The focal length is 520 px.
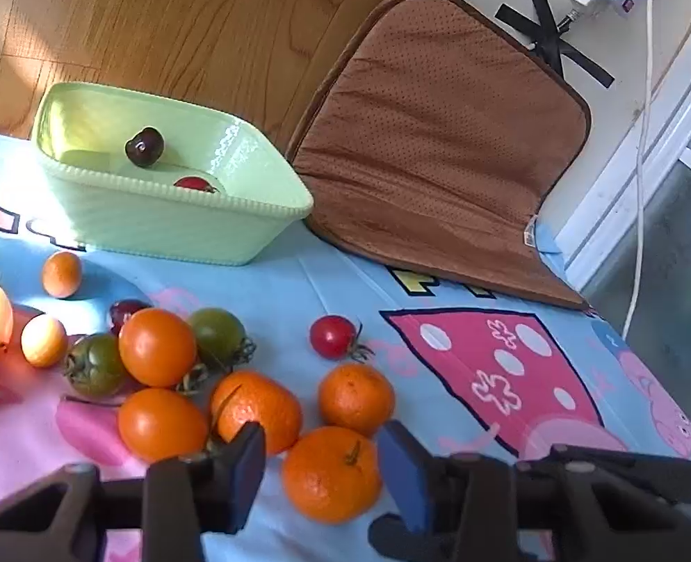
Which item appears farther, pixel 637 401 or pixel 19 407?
pixel 637 401

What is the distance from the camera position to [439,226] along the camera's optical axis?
22.17 inches

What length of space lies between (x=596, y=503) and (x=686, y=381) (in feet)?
2.281

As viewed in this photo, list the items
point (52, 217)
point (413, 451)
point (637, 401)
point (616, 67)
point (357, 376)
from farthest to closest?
1. point (616, 67)
2. point (637, 401)
3. point (52, 217)
4. point (357, 376)
5. point (413, 451)

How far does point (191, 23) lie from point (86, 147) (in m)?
0.134

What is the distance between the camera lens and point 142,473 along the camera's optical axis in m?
0.178

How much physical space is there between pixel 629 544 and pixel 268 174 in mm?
344

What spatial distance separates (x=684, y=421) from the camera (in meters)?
0.481

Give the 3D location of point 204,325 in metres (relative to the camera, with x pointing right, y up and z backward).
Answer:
(-0.064, -0.020, -0.231)

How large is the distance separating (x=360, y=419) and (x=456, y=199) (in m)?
0.423

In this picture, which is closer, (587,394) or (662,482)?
(662,482)

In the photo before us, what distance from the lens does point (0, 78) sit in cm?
33.3

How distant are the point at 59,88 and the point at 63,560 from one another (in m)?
0.363

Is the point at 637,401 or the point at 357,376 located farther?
the point at 637,401

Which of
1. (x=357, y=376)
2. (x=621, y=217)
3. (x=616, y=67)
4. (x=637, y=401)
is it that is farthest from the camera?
(x=621, y=217)

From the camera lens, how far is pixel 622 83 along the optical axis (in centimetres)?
61.5

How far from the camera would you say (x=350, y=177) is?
1.701 ft

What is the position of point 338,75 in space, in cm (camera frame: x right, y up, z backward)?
(-0.5, 19.1, -45.5)

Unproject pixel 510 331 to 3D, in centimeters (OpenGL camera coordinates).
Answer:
(14.4, -4.3, -43.5)

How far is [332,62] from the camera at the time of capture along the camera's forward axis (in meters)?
0.459

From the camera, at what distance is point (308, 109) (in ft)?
1.545

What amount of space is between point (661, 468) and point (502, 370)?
0.182 metres

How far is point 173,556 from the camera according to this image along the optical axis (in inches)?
2.47
